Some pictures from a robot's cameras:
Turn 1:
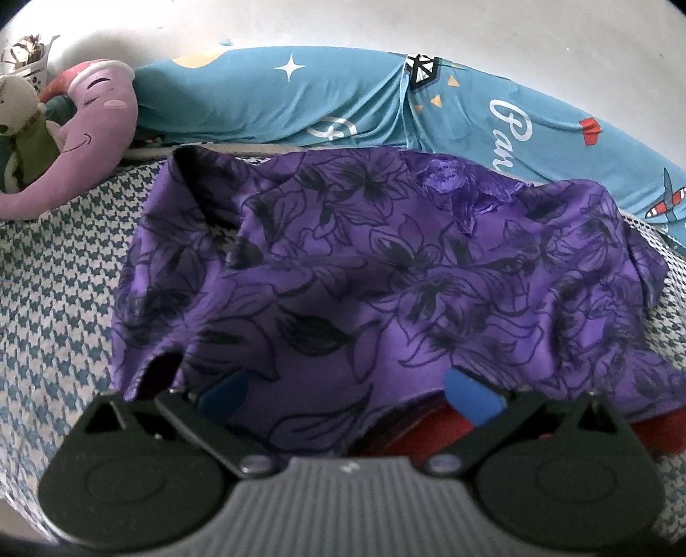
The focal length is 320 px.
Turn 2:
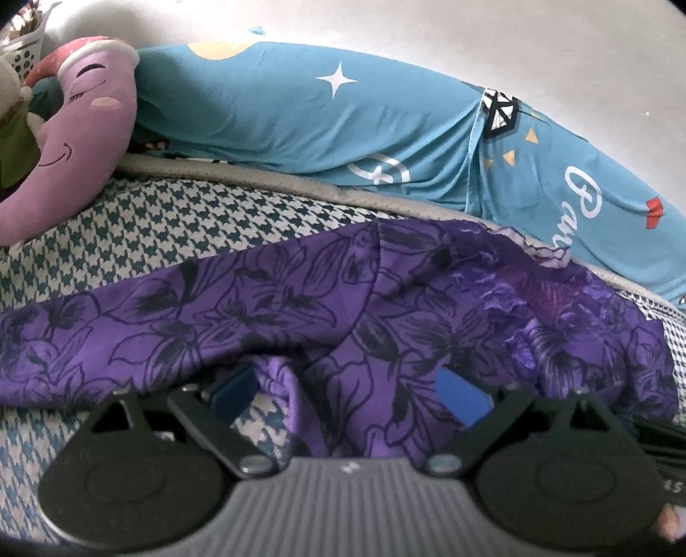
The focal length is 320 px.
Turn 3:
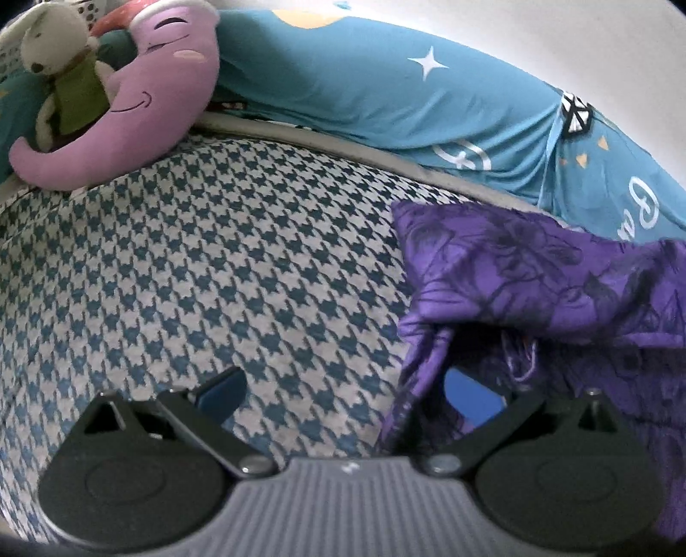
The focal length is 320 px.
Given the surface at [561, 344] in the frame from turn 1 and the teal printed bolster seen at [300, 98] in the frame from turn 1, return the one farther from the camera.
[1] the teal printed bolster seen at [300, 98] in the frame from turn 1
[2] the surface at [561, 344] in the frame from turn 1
1
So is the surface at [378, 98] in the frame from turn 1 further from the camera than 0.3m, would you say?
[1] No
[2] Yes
2
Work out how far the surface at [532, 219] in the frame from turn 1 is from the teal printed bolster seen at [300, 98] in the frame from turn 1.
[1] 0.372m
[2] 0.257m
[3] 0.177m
1
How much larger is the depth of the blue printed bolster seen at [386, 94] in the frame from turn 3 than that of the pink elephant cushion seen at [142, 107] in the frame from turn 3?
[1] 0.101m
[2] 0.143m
1
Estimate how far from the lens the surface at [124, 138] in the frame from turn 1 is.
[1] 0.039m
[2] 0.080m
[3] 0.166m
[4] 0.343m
4
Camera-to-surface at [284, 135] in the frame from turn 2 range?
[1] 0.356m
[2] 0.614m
1
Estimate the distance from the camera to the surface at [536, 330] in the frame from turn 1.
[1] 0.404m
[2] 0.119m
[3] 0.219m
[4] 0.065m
3
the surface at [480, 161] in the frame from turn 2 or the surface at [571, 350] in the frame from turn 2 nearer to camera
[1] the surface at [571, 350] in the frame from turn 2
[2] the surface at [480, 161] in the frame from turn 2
1
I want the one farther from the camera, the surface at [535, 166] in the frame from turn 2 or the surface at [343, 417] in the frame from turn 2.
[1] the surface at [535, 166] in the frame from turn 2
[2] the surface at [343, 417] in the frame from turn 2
1
